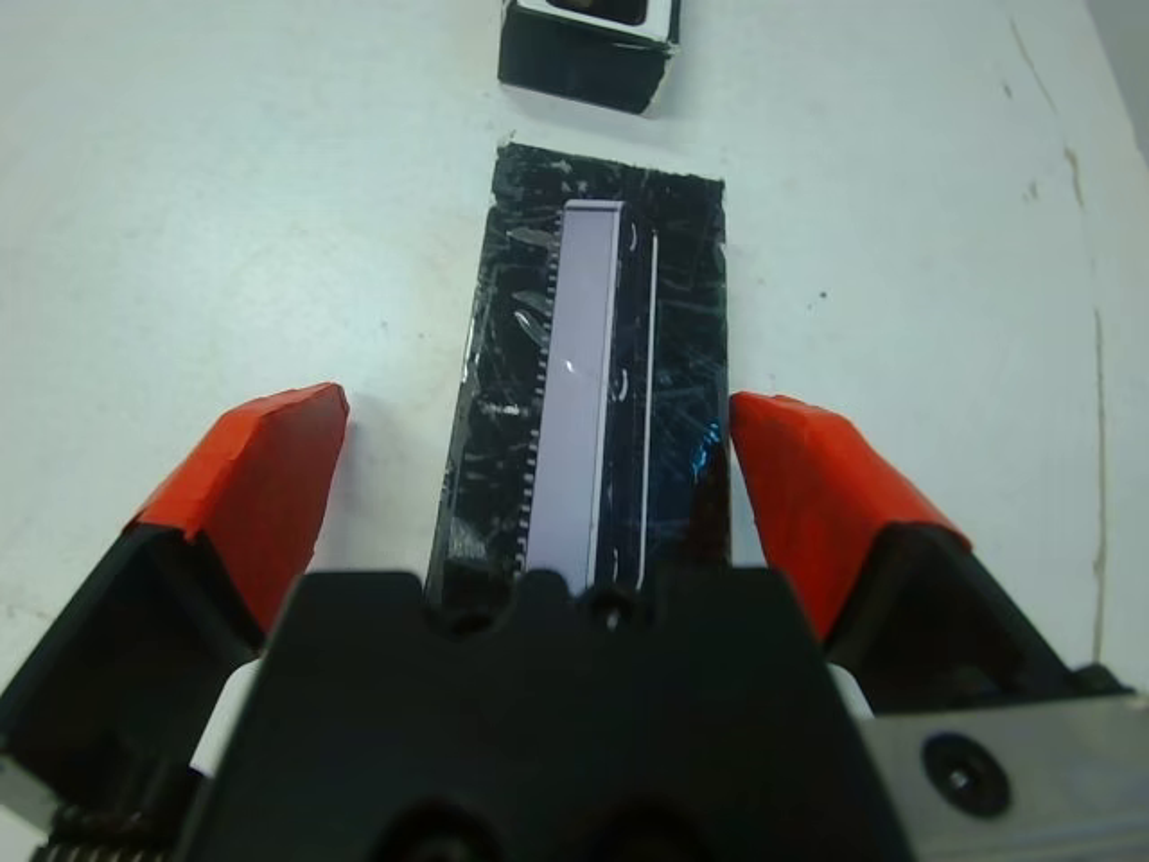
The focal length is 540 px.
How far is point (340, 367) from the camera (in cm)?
12.7
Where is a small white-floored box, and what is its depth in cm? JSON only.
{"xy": [600, 52], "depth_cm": 14.8}
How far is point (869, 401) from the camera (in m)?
0.143
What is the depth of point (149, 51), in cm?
14.8
